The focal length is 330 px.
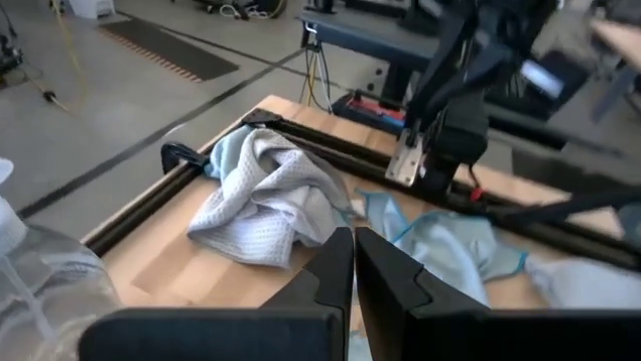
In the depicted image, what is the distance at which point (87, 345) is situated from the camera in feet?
0.117

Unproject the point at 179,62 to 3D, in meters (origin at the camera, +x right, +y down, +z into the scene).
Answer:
(-1.223, -1.030, 2.851)

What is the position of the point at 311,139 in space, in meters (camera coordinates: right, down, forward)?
(-0.017, -0.081, 0.654)

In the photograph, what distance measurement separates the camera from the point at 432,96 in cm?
34.1

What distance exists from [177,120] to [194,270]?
202.9cm

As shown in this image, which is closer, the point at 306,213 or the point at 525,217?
the point at 306,213

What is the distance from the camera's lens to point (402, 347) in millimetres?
60

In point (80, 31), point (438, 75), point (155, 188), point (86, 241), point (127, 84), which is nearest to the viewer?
point (438, 75)

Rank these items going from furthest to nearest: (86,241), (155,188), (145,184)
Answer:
(145,184), (155,188), (86,241)

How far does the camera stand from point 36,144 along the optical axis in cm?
179.4

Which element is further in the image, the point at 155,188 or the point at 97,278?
the point at 155,188

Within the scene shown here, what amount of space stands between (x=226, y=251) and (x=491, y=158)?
8.065 ft

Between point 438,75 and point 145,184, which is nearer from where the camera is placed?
point 438,75

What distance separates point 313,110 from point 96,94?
220.8cm

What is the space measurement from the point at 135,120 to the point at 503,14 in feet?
7.496

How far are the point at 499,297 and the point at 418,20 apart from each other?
0.748m

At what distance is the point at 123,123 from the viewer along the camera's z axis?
206.8 cm

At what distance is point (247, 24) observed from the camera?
12.635ft

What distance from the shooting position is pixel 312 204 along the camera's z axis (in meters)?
0.446

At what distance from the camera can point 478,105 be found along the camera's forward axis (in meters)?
0.507

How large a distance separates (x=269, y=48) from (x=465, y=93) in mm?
3398

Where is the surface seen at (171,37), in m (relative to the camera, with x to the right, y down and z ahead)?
(-1.459, -1.400, 3.213)

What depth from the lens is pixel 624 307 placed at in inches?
16.05
